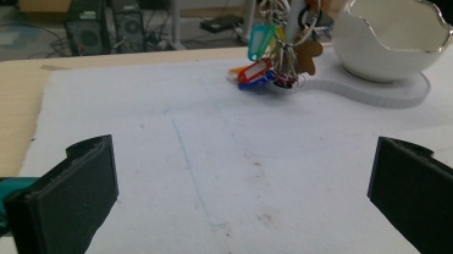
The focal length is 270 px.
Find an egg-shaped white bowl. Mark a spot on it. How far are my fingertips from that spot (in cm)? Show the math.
Where the fingertips would meet: pixel (238, 149), depth ≈ 11.4 cm
Egg-shaped white bowl: pixel (393, 32), depth ≈ 38.7 cm
Ahead = object depth - fingertip depth = 38.7 - 11.4 = 27.3 cm
Right of the fingertips ≈ 25.2 cm
Down from the fingertips ≈ -15.4 cm
Total distance = sqrt(ahead^2 + right^2 + down^2) = sqrt(27.3^2 + 25.2^2 + (-15.4)^2) = 40.2 cm
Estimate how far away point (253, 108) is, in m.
0.313
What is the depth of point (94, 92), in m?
0.311
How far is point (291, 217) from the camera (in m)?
0.205
